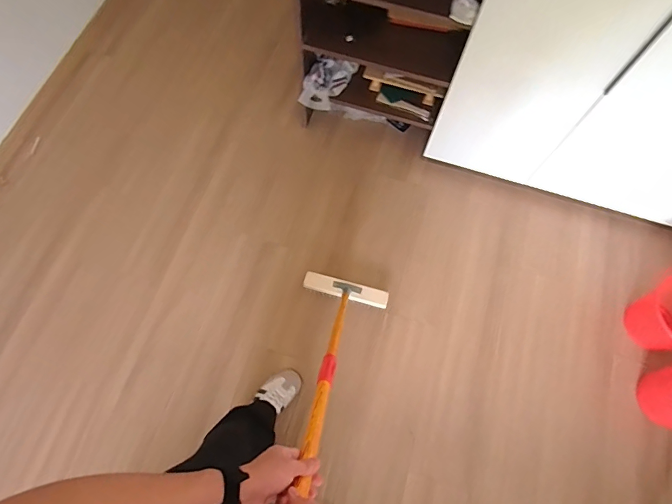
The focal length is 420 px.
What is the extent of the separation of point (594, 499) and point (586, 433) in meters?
0.180

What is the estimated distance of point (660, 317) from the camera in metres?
1.306

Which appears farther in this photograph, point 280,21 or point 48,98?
point 280,21

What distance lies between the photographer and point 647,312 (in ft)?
4.433

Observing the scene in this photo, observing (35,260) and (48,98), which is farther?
(48,98)

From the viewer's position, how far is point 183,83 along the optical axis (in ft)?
5.558

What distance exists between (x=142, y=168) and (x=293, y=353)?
894 mm

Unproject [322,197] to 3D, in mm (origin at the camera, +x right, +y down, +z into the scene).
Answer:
(-51, -203, 1556)

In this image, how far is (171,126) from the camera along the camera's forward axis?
1632 mm

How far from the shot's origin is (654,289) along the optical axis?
53.66 inches

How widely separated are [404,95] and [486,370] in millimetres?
966

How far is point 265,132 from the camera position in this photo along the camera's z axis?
62.59 inches

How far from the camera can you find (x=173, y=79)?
1.692 m

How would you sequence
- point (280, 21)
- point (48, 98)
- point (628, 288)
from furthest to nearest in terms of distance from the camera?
point (280, 21)
point (48, 98)
point (628, 288)

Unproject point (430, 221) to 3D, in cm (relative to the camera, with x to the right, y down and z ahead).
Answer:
(35.2, -11.1, 155.9)

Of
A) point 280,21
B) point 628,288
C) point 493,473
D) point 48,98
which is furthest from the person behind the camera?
point 280,21

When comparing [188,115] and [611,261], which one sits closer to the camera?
[611,261]

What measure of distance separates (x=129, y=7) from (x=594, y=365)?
2.237 meters

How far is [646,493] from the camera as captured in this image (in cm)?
124.6

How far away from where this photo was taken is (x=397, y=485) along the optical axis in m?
1.237

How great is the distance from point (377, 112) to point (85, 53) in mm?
1170

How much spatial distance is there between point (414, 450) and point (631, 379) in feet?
2.430

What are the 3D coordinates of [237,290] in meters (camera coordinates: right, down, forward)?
(-0.335, 0.130, 1.435)
